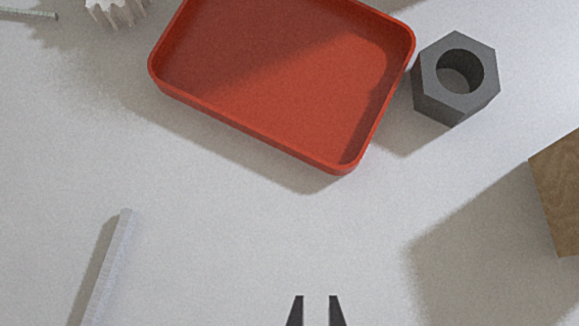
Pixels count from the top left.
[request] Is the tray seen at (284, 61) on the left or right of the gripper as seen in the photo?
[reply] For alignment with the tray seen at (284, 61), the direction of travel is left.
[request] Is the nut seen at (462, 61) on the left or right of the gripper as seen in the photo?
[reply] For alignment with the nut seen at (462, 61), the direction of travel is right.
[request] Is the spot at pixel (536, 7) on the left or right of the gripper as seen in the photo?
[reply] For alignment with the spot at pixel (536, 7), the direction of travel is right.
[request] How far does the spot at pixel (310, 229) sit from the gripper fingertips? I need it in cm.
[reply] The distance separating the spot at pixel (310, 229) from the fingertips is 10.1cm.
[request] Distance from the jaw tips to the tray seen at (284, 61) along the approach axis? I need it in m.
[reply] The approach depth from the fingertips to the tray seen at (284, 61) is about 0.144m.
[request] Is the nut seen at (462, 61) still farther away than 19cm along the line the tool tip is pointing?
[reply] No.
